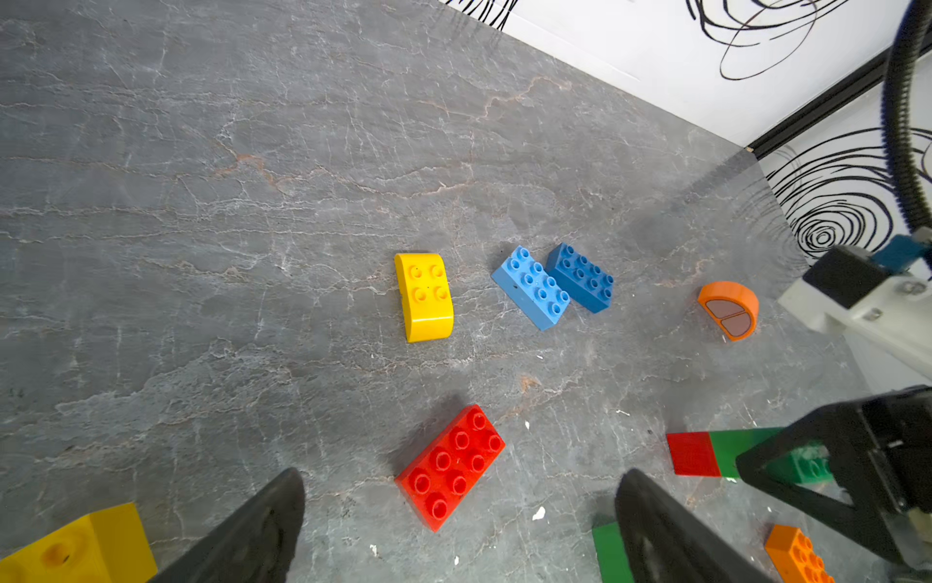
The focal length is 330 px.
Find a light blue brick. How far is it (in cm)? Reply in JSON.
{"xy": [522, 278], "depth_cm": 26.8}
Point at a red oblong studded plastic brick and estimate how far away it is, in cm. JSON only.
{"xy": [435, 482], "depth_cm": 18.7}
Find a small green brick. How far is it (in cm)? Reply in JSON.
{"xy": [607, 535], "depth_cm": 22.5}
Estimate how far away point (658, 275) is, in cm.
38.1
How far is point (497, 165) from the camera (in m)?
0.333
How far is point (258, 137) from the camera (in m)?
0.238
